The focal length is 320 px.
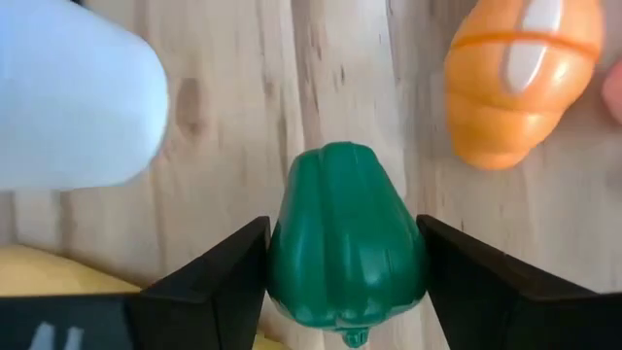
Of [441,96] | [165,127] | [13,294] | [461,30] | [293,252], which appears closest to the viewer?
[293,252]

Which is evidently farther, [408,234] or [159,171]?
[159,171]

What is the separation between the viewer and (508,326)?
6.1 centimetres

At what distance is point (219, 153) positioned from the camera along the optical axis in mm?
165

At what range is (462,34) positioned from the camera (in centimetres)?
10.9

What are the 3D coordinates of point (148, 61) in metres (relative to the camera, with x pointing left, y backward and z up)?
(0.091, -0.168, 0.061)

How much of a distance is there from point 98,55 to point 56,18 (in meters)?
0.018

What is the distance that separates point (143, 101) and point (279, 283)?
0.130 metres

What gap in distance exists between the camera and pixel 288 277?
82 millimetres

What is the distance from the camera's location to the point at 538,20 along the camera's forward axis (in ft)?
0.297

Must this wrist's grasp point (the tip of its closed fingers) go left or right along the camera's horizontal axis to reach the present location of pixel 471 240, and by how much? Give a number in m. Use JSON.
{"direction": "right", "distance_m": 0.031}

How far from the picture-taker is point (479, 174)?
126mm

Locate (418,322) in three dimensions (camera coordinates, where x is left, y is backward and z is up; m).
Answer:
(-0.042, -0.132, -0.062)

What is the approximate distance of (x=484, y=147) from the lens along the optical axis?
0.109m

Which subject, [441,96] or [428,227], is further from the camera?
[441,96]

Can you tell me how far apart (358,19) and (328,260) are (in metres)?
0.111

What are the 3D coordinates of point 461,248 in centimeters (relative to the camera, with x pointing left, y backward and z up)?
(-3.6, -7.8, -1.8)

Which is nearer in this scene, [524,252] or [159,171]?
[524,252]

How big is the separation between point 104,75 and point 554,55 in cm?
17.3

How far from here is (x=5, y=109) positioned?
110 millimetres

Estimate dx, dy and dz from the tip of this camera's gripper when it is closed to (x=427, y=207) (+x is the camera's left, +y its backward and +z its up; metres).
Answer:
(-0.035, -0.023, 0.005)

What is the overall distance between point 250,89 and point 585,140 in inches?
5.61

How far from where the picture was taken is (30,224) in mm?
212

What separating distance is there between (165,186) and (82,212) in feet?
0.226

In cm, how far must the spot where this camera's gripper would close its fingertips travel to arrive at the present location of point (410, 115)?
5.8

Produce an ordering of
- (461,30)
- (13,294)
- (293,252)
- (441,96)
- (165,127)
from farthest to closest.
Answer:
1. (13,294)
2. (165,127)
3. (441,96)
4. (461,30)
5. (293,252)

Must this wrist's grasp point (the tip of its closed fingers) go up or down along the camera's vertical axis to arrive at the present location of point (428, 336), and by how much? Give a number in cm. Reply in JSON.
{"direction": "down", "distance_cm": 4.9}
